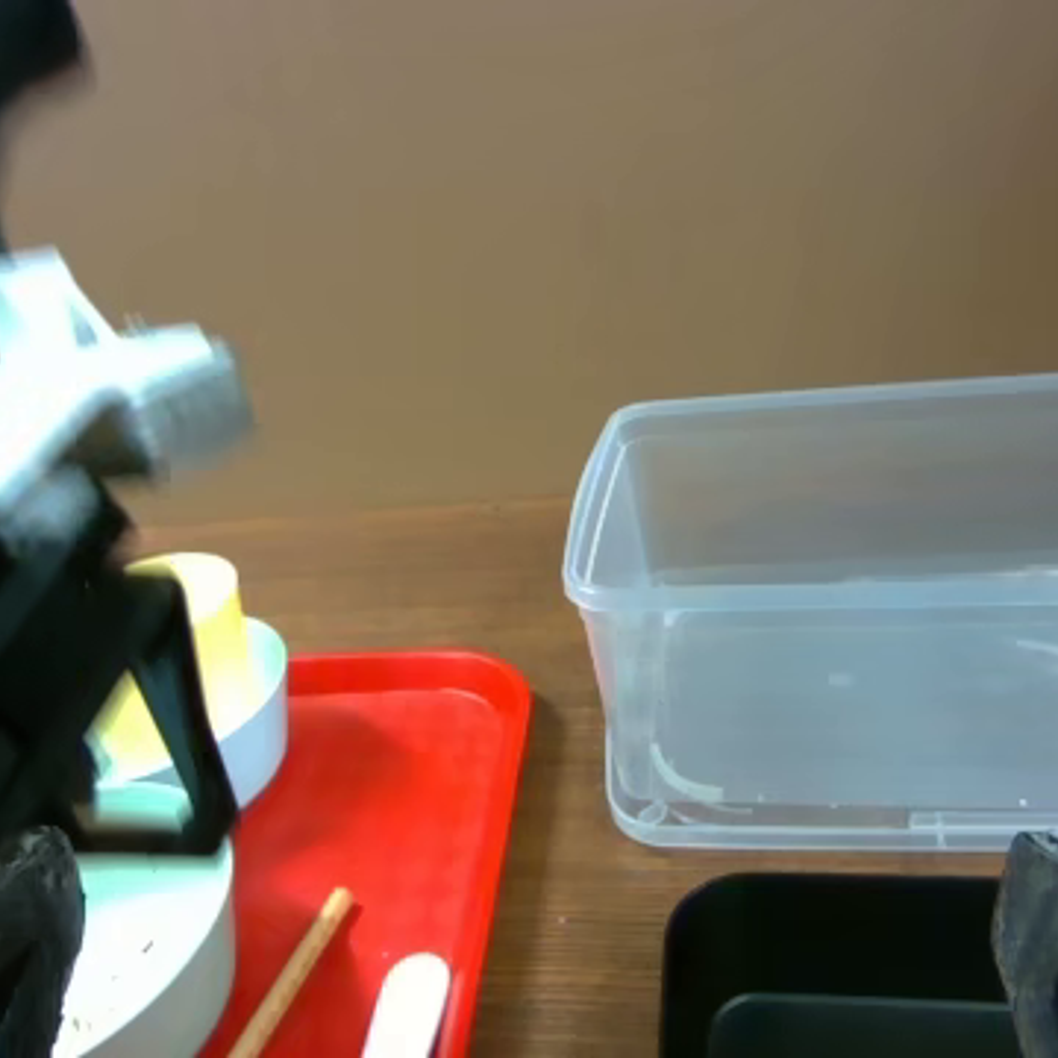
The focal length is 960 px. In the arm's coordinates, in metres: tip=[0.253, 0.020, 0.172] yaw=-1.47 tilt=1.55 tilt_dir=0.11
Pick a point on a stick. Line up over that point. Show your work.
Stick: at (283, 994)
Spot straight below the gripper: below the image
Offset right in the image ≈ -0.104 m
Offset up in the image ≈ 0.133 m
Image right, in the arm's axes = (cos(yaw), sin(yaw)) = (cos(-1.47), sin(-1.47)) = (0.101, -0.995)
Image up, in the arm's axes = (-sin(yaw), cos(yaw)) = (0.995, 0.101)
Move = offset right * image right + offset up * image up = -0.104 * (0.101, -0.995) + 0.133 * (0.995, 0.101) = (0.122, 0.117) m
Target = tip + move = (0.253, 0.020) + (0.122, 0.117) = (0.375, 0.137) m
Length of the move = sqrt(0.122^2 + 0.117^2) = 0.169 m
Lined up already (within 0.02 m)? 0.169 >= 0.02, so no
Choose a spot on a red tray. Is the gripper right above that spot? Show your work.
Red tray: at (380, 818)
Spot straight below the gripper: below the image
Offset right in the image ≈ -0.088 m
Offset up in the image ≈ 0.217 m
Image right, in the arm's axes = (cos(yaw), sin(yaw)) = (cos(-1.47), sin(-1.47)) = (0.101, -0.995)
Image up, in the arm's axes = (-sin(yaw), cos(yaw)) = (0.995, 0.101)
Move = offset right * image right + offset up * image up = -0.088 * (0.101, -0.995) + 0.217 * (0.995, 0.101) = (0.207, 0.109) m
Target = tip + move = (0.253, 0.020) + (0.207, 0.109) = (0.460, 0.129) m
Length of the move = sqrt(0.207^2 + 0.109^2) = 0.234 m
Lined up (within 0.02 m)? 0.234 >= 0.02, so no
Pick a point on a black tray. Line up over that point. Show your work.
Black tray: at (824, 965)
Spot straight below the gripper: below the image
Offset right in the image ≈ 0.061 m
Offset up in the image ≈ 0.123 m
Image right, in the arm's axes = (cos(yaw), sin(yaw)) = (cos(-1.47), sin(-1.47)) = (0.101, -0.995)
Image up, in the arm's axes = (-sin(yaw), cos(yaw)) = (0.995, 0.101)
Move = offset right * image right + offset up * image up = 0.061 * (0.101, -0.995) + 0.123 * (0.995, 0.101) = (0.129, -0.048) m
Target = tip + move = (0.253, 0.020) + (0.129, -0.048) = (0.382, -0.028) m
Length of the move = sqrt(0.129^2 + (-0.048)^2) = 0.138 m
Lined up already (within 0.02 m)? 0.138 >= 0.02, so no
